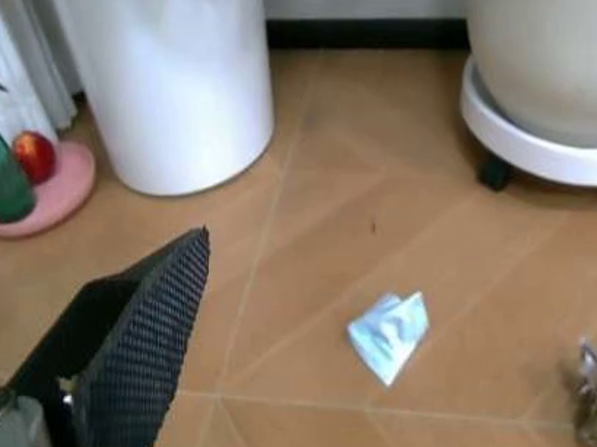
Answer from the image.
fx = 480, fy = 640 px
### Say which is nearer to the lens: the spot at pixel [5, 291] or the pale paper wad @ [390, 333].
the pale paper wad @ [390, 333]

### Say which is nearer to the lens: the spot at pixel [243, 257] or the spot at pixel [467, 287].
the spot at pixel [467, 287]

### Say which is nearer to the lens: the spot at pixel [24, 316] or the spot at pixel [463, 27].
the spot at pixel [24, 316]

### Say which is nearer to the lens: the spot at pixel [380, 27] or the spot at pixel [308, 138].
the spot at pixel [308, 138]

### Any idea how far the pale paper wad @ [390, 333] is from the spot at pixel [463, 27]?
76.7 cm

